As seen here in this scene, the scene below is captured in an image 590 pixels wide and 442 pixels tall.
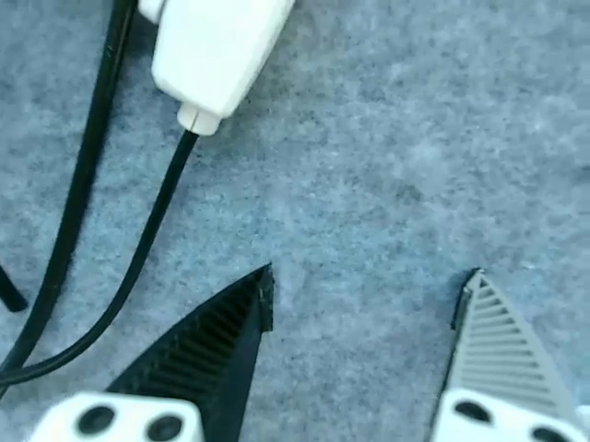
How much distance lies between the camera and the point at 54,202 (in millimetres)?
120

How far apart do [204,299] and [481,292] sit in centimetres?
7.7

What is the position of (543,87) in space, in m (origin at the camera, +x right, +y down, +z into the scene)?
(0.062, -0.034, 0.104)

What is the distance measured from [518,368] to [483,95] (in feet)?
0.214

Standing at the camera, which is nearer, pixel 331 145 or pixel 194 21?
pixel 194 21

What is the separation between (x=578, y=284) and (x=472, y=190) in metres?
0.040

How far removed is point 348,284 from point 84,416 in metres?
0.071

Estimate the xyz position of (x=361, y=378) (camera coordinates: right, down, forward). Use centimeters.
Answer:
(2.0, 4.7, 12.4)

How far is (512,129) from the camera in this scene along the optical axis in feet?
0.350

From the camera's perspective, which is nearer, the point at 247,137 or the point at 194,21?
the point at 194,21

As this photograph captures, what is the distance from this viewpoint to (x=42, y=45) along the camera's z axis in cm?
11.0

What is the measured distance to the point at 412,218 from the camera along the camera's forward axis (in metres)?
0.113

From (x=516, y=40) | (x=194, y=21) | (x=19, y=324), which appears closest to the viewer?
(x=194, y=21)

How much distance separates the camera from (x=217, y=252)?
12.0cm

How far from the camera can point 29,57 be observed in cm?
11.1

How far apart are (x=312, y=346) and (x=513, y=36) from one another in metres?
0.098

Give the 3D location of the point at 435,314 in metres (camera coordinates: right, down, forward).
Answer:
(0.040, 0.026, 0.119)

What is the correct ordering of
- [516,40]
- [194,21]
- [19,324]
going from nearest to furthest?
[194,21], [516,40], [19,324]

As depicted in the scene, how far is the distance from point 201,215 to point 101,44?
5.1 cm

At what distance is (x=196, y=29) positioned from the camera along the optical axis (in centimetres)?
8.0

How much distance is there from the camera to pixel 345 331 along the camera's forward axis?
12.2 centimetres

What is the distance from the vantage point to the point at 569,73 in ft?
0.338

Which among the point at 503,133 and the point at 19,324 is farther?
the point at 19,324
